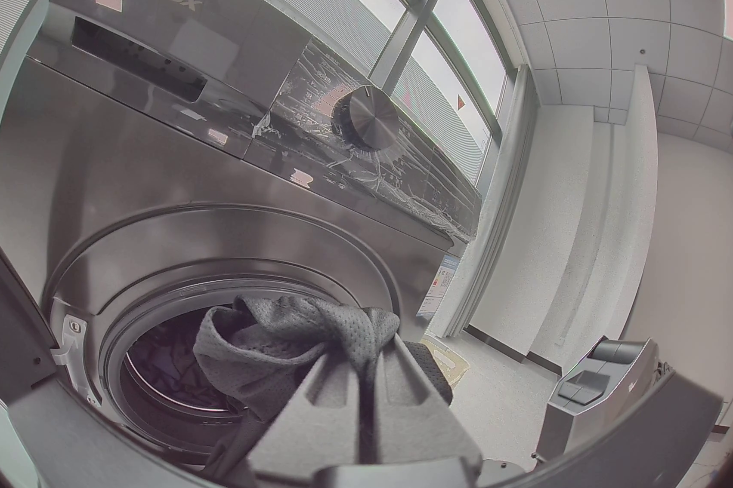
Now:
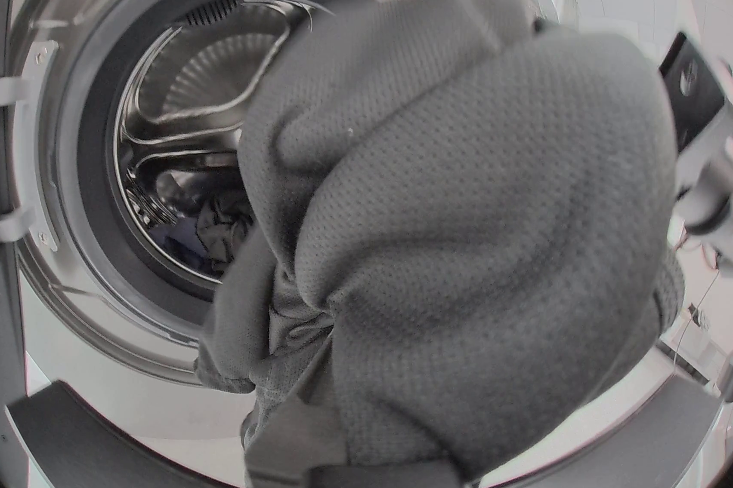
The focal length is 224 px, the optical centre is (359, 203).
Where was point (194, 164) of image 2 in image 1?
hidden
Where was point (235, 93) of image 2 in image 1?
hidden
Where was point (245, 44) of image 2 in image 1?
hidden
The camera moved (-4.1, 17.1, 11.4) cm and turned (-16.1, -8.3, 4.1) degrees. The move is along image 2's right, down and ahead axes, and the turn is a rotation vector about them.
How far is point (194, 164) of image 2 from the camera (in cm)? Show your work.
Same point in image 1: hidden, so can't triangulate
Estimated depth ~ 33.4 cm
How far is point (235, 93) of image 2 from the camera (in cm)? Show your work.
Same point in image 1: hidden, so can't triangulate
Estimated depth ~ 31.4 cm
